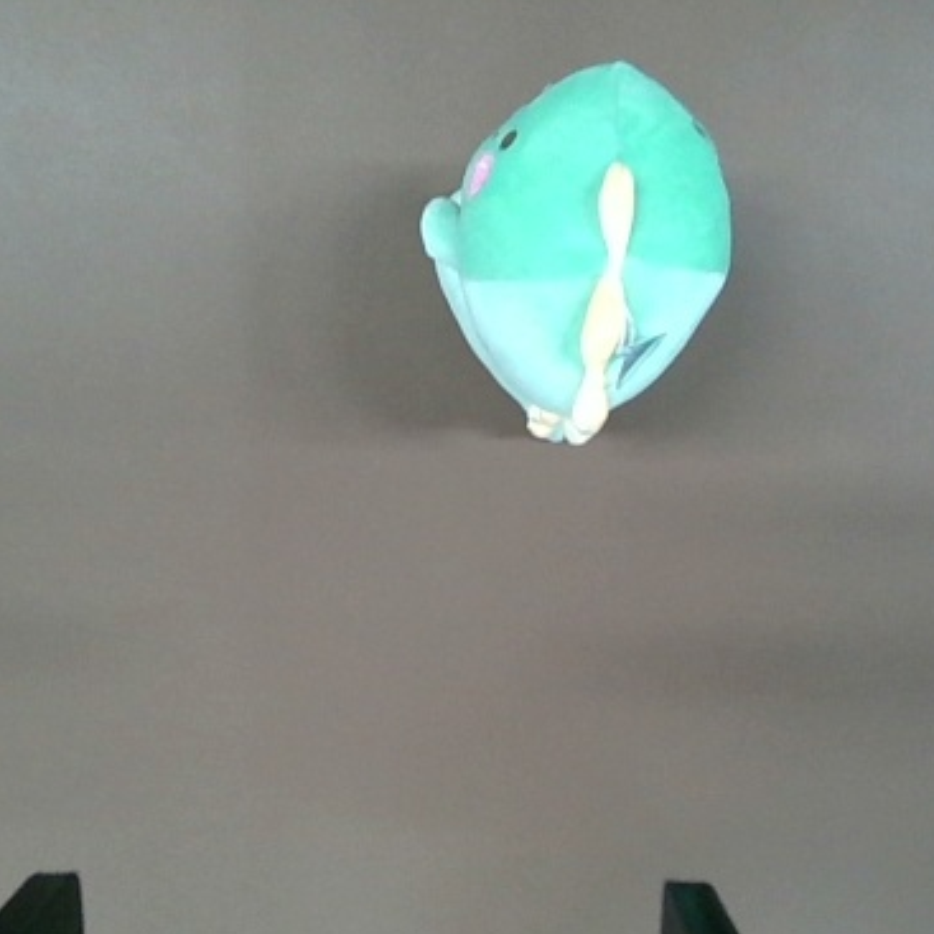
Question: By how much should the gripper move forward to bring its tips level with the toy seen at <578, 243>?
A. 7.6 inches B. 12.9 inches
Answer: A. 7.6 inches

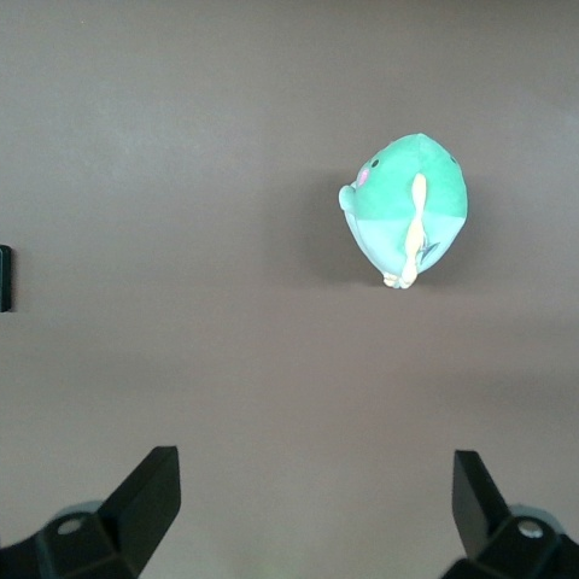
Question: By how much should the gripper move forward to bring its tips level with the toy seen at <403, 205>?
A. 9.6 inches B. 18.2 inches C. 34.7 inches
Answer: A. 9.6 inches

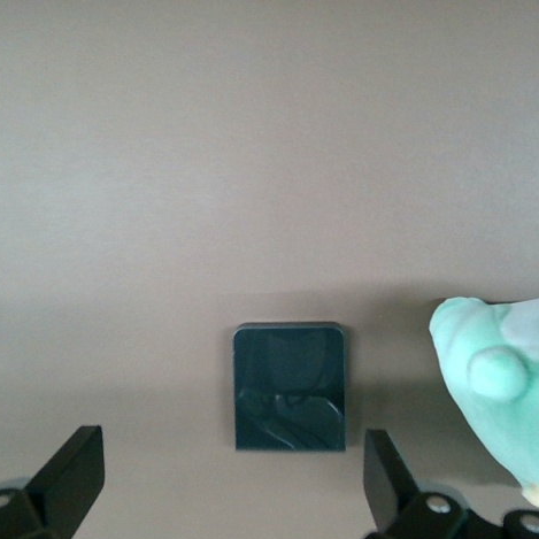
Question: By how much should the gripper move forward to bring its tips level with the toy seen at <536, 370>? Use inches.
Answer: 0.5 inches

